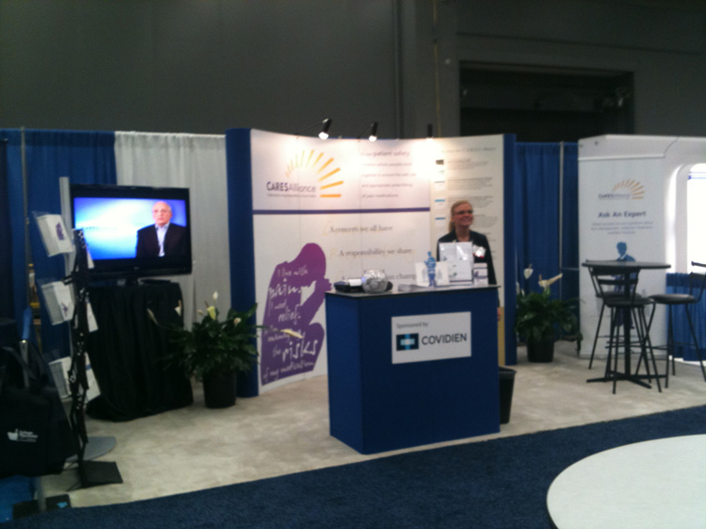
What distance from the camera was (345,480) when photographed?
11.2 feet

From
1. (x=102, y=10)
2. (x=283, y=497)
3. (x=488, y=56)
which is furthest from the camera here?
(x=488, y=56)

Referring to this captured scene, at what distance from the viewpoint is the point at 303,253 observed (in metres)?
5.80

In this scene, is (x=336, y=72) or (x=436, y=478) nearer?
(x=436, y=478)

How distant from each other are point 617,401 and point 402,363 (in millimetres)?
2028

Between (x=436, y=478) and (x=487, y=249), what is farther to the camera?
(x=487, y=249)

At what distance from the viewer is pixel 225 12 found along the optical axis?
6762mm

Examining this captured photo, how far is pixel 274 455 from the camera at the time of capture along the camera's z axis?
152 inches

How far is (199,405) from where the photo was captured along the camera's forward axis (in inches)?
202

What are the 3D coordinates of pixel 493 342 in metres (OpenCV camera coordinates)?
(0.90, 0.50, 4.14)

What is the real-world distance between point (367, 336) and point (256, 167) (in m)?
2.14

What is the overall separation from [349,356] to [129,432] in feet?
5.60

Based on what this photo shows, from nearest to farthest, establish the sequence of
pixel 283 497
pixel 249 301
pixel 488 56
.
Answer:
pixel 283 497 < pixel 249 301 < pixel 488 56

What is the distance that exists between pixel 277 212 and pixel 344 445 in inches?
89.3

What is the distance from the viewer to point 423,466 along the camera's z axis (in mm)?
3568

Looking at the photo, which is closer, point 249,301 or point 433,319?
point 433,319

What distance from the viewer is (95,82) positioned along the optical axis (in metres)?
6.22

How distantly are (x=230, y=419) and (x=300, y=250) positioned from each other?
170 cm

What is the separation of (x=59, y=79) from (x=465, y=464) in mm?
5097

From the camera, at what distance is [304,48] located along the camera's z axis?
7.18m

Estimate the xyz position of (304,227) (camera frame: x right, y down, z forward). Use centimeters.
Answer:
(-43, -34, 582)

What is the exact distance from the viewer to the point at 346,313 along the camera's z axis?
3.93 metres

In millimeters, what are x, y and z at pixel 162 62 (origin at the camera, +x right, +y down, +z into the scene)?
(-1910, -2027, 6488)
